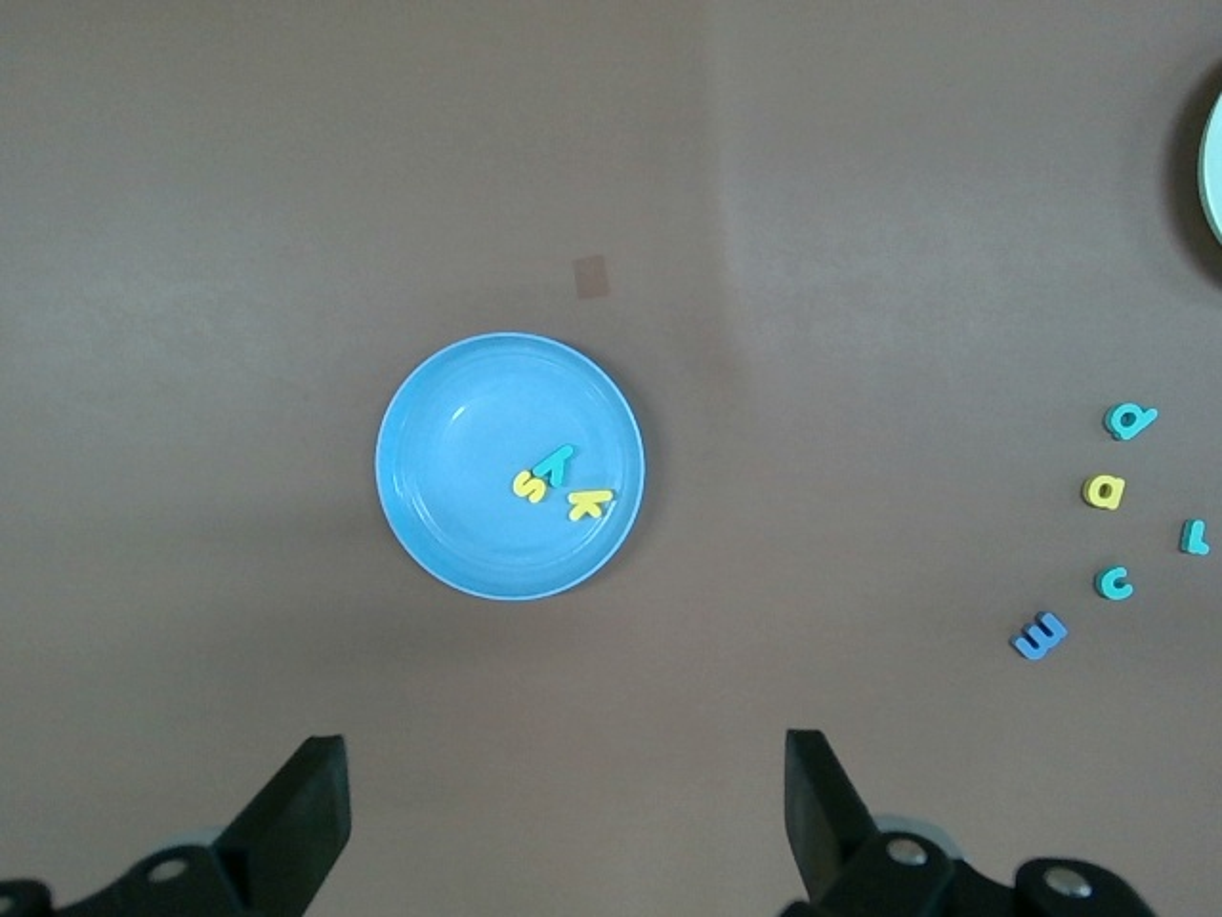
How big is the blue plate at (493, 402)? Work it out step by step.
True span ≈ 19.6 cm
Edges: (377, 466), (644, 466)
Apparent span = 644 - 377 = 267 px
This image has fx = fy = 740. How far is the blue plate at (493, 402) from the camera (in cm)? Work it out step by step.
Depth = focal length · true span / apparent span = 740 · 19.6 / 267 = 54.3 cm
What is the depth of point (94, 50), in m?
0.54
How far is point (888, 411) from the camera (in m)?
0.55
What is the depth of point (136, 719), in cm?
59.3
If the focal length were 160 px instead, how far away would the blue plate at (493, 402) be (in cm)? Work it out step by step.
Depth = focal length · true span / apparent span = 160 · 19.6 / 267 = 11.7 cm
